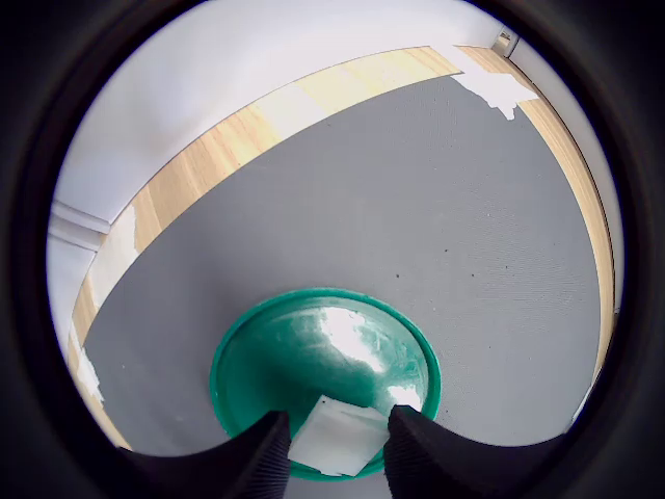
Q1. how far the surface at (272, 242) from the lid @ (271, 353)
Answer in cm. Digits only.
A1. 4.0

Q2. What is the Euclidean distance between the surface at (225, 297) and the surface at (164, 135) in cm? Digits only.
A2. 7.7

Q3. need distance the surface at (361, 125) to the surface at (331, 396)
Answer in cm. Digits only.
A3. 10.9

Q4. What's the distance to the lid @ (271, 353) from the camera position in cm? Digits only.
A4. 9.6

Q5. How far do you reckon the surface at (346, 142) is from the surface at (143, 124) in cm? Digits only.
A5. 9.1

Q6. how far behind the surface at (143, 124), depth-wise, is the surface at (346, 142) in cm? Digits only.
A6. 3.9

